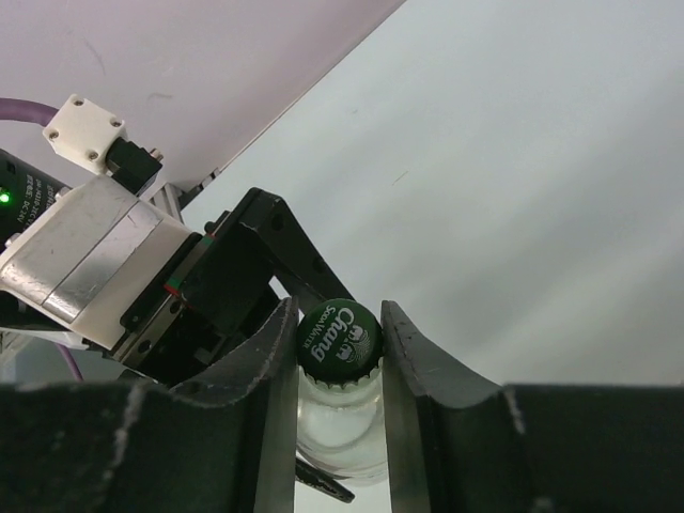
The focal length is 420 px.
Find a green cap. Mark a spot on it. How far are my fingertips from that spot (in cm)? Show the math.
Where the fingertips would meet: at (343, 306), depth ≈ 14.9 cm
Green cap: at (340, 337), depth ≈ 12.2 cm
Ahead = object depth - fingertip depth = 12.2 - 14.9 = -2.7 cm
Right of the fingertips ≈ -0.1 cm
Down from the fingertips ≈ 0.6 cm
Straight-line distance = √(ahead² + right² + down²) = √((-2.7)² + (-0.1)² + 0.6²) = 2.8 cm
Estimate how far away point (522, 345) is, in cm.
37.7
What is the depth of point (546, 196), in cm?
41.2
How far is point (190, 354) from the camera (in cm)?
19.4
